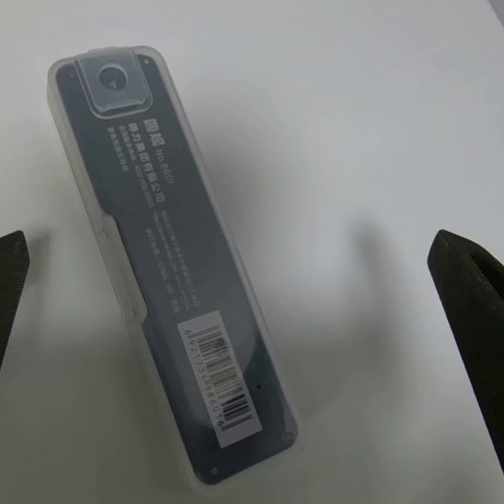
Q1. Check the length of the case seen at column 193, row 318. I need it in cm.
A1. 13.0

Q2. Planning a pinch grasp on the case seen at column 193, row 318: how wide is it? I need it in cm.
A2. 3.7

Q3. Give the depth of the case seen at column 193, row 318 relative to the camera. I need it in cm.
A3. 15.2

